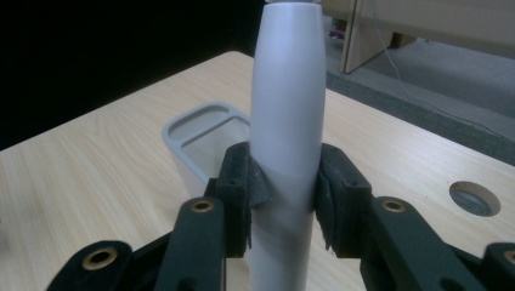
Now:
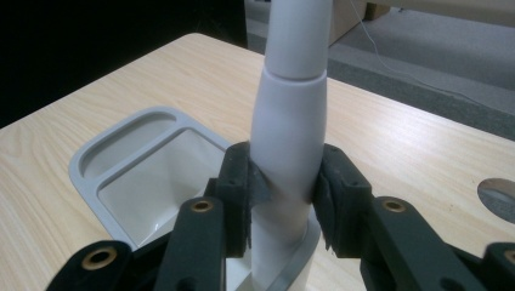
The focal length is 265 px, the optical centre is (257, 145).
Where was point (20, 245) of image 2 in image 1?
[103, 194]
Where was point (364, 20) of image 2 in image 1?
[390, 47]
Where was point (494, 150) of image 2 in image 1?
[469, 161]
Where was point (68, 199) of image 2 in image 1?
[135, 168]
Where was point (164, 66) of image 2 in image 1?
[208, 76]
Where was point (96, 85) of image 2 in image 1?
[154, 87]
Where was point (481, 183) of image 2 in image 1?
[454, 184]
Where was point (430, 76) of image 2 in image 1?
[451, 105]
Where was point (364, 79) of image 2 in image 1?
[385, 103]
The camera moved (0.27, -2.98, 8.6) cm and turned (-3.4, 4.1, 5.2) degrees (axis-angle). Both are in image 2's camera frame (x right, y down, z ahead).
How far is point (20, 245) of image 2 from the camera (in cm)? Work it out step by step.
Same point in image 1: (103, 194)
Lens distortion: small
Corrected for the turn = (103, 194) rotated by (3.4, -4.1, -5.2) degrees = (83, 195)
Disparity in x = 83 - 20 = 63 px
Pixels from centre = 83 - 257 = -174 px
Depth = (focal length * move right - pixels from centre * move ahead) / disparity = (265 * 0.27 - (-174) * 8.6) / 63 = (71.55 - (-1496.4)) / 63 = 1567.95 / 63 = 24.9 cm
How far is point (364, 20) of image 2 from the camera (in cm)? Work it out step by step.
Same point in image 1: (390, 47)
Lens distortion: small
Corrected for the turn = (390, 47) rotated by (3.4, -4.1, -5.2) degrees = (360, 21)
Disparity in x = 360 - 364 = -4 px, too small to triangulate
Depth: about 195.8 cm
